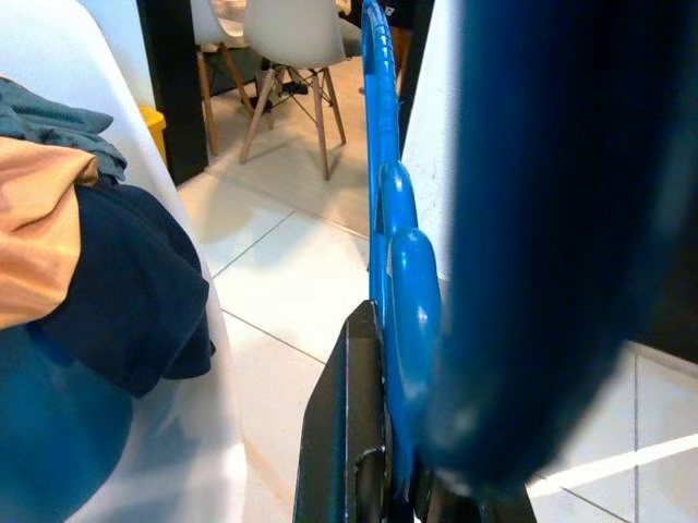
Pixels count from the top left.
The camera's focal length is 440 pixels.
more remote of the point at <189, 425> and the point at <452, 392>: point at <189, 425>
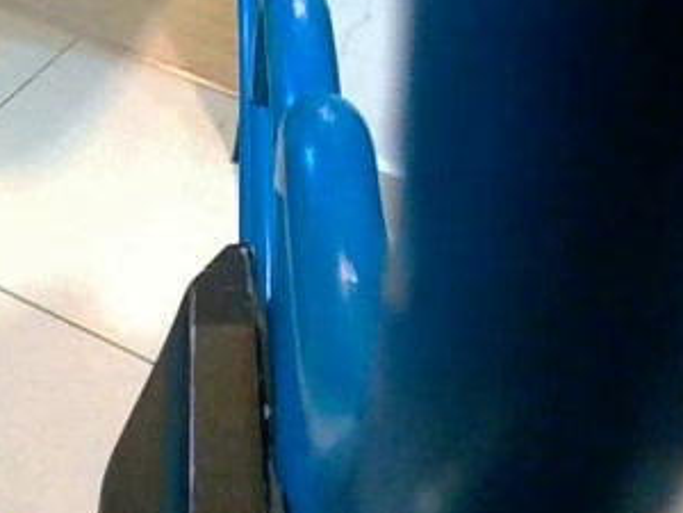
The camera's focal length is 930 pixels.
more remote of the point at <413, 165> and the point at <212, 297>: point at <212, 297>
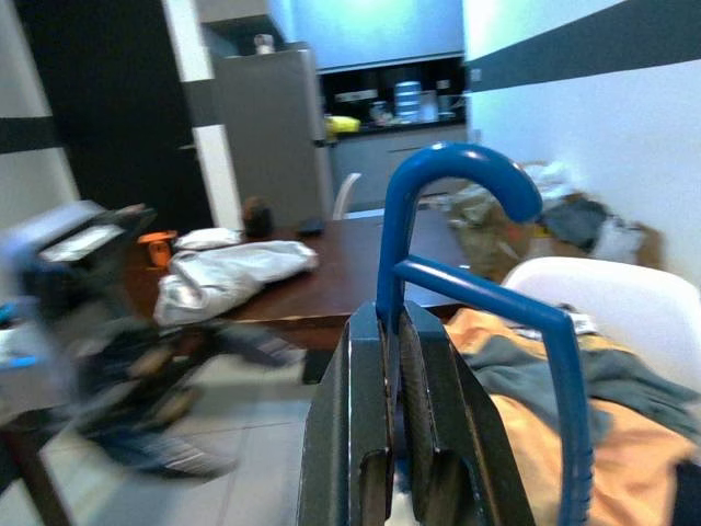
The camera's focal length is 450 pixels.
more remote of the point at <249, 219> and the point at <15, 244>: point at <249, 219>
